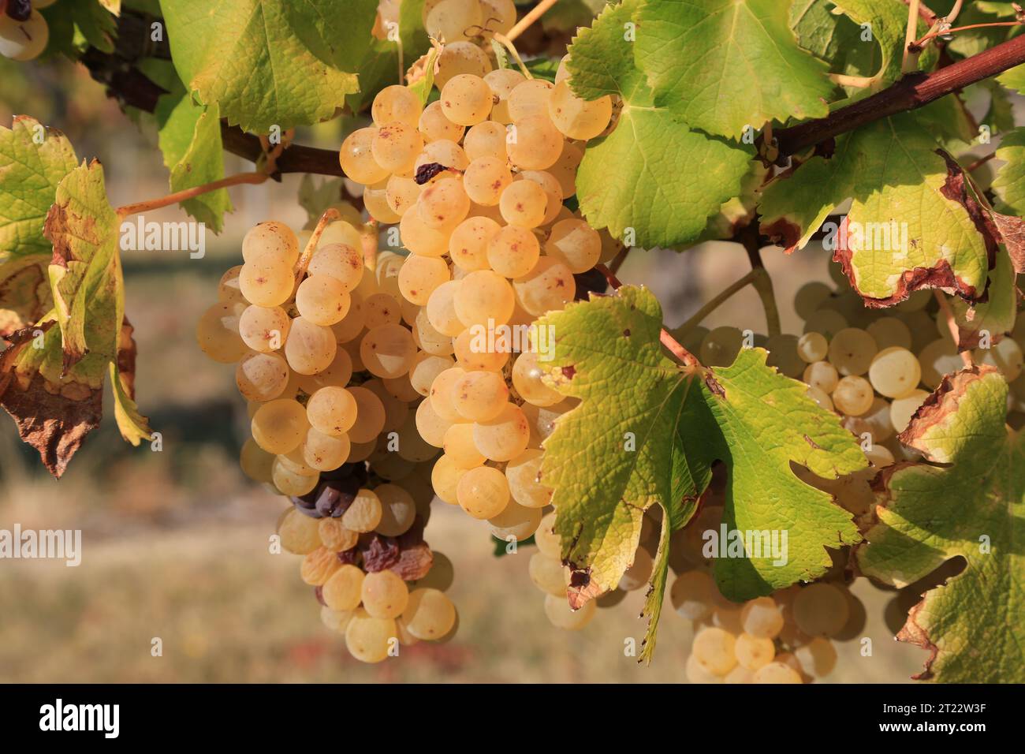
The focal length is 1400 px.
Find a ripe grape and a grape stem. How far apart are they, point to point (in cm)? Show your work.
Ripe grape: at (221, 333), depth ~ 39.6 cm
Grape stem: at (191, 193), depth ~ 41.5 cm
Offset in the image plane ~ 4.4 cm
Depth offset = 41.5 - 39.6 = 1.9 cm
Total distance = sqrt(offset in the image plane**2 + depth offset**2) = sqrt(4.4**2 + 1.9**2) = 4.8 cm
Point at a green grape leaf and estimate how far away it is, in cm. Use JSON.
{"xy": [677, 453], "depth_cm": 38.3}
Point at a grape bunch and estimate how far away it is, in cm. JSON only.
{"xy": [482, 266], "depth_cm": 37.4}
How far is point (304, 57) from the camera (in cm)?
39.4
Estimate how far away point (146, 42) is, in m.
0.472
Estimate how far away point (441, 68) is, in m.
0.394
